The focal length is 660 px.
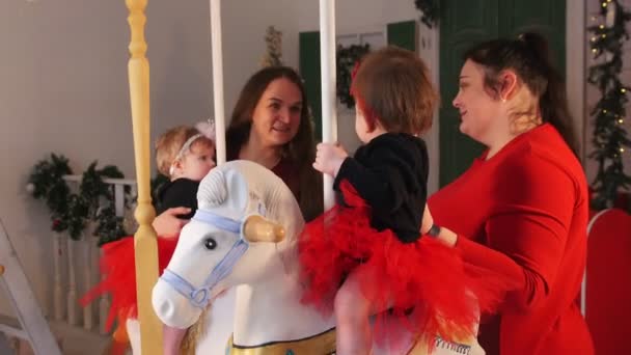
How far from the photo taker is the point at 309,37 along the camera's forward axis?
5016 millimetres

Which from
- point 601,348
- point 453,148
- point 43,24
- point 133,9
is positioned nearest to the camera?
point 133,9

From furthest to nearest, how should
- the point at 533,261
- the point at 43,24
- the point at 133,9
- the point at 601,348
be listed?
1. the point at 43,24
2. the point at 601,348
3. the point at 533,261
4. the point at 133,9

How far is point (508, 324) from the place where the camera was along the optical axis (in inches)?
51.9

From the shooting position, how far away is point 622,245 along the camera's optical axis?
259 centimetres

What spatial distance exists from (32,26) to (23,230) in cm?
103

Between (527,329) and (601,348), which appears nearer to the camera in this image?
(527,329)

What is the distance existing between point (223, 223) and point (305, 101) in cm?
67

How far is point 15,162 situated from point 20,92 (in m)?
0.35

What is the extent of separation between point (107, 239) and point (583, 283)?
2.11 meters

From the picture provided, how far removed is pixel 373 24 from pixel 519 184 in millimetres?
3695

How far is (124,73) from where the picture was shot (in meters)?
3.82

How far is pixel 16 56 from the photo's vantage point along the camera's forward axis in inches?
129

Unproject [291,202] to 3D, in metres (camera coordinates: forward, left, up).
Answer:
(0.92, 0.03, -0.04)

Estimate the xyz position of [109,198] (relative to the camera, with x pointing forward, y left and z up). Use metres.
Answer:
(3.30, 1.03, -0.11)

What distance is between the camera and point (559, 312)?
136 cm

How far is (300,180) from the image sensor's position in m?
1.38

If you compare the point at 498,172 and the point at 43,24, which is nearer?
the point at 498,172

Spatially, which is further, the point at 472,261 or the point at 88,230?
the point at 88,230

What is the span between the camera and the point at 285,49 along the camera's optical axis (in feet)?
16.6

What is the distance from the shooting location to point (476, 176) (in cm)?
138

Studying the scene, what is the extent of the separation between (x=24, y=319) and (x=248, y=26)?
2910 mm

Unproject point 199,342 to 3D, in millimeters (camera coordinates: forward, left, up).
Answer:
(1106, 194, -275)
